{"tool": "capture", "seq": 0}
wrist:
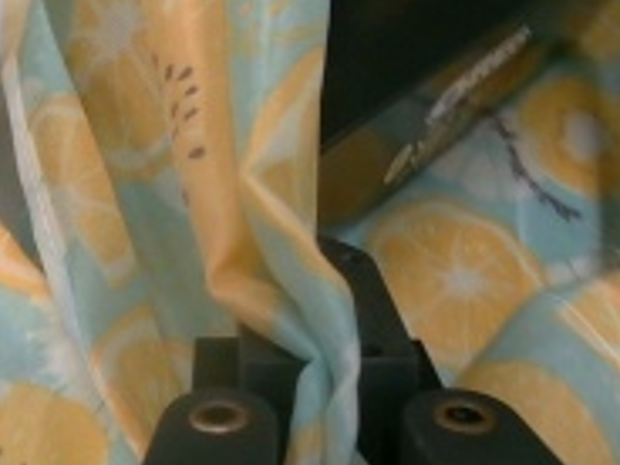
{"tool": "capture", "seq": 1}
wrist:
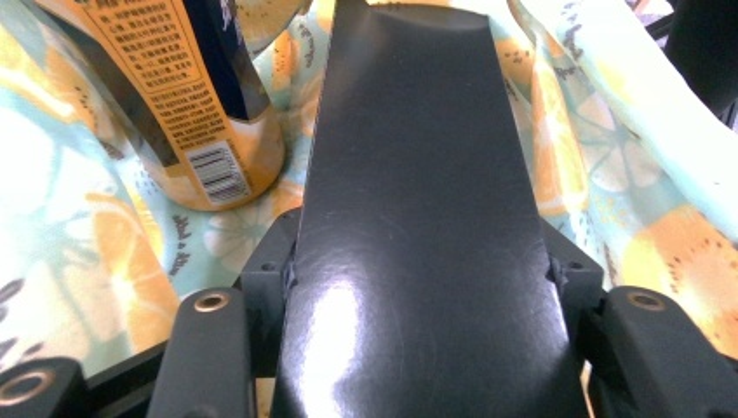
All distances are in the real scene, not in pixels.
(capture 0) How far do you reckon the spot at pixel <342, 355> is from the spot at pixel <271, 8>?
1.5 inches.
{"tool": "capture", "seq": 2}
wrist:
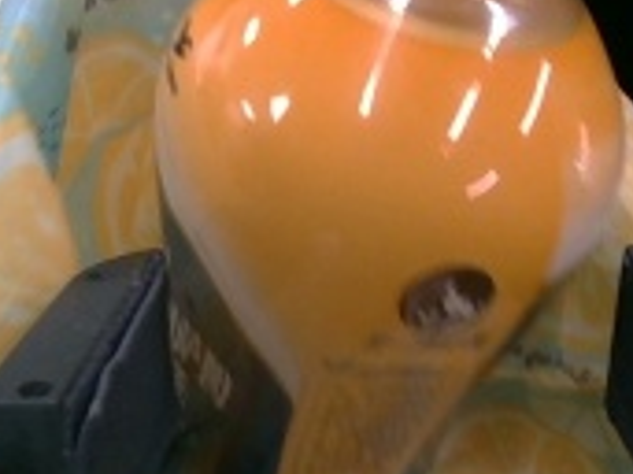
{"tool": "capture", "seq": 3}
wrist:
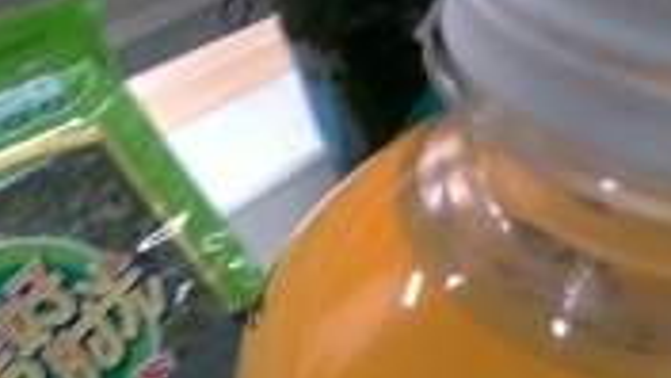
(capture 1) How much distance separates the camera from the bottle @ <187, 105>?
4.8 inches.
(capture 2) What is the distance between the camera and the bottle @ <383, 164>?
2.7 inches.
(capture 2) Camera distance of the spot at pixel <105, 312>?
3.1 inches.
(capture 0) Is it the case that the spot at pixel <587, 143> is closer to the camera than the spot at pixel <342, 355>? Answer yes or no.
No.
